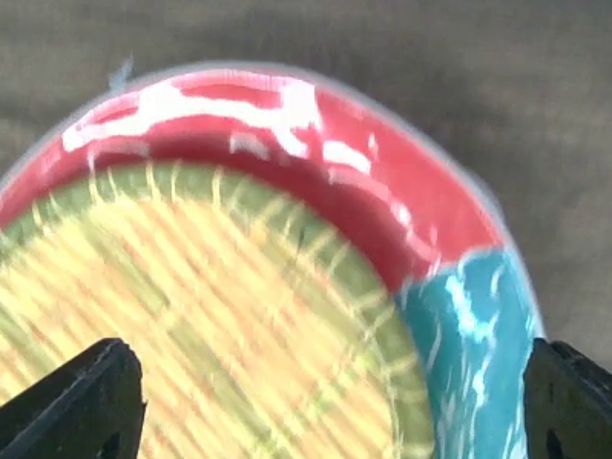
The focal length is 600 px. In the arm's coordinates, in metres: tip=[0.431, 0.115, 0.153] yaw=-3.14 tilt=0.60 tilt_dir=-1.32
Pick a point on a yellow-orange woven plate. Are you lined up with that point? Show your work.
Yellow-orange woven plate: pixel (284, 383)
Going straight down, the gripper lands at: (379, 316)
Error right in the picture ~ -0.031 m
Error up in the picture ~ -0.023 m
Picture right, in the arm's axes = (cos(yaw), sin(yaw)) = (cos(-3.14), sin(-3.14)) = (-1.000, -0.002)
Picture up, in the arm's axes = (-sin(yaw), cos(yaw)) = (0.002, -1.000)
Move = error right * picture right + error up * picture up = -0.031 * (-1.000, -0.002) + (-0.023) * (0.002, -1.000) = (0.031, 0.023) m
Goal = tip + move = (0.431, 0.115) + (0.031, 0.023) = (0.462, 0.138) m
Distance to move = sqrt(0.031**2 + 0.023**2) = 0.039 m
Lined up (within 0.02 m)? 0.039 >= 0.02, so no
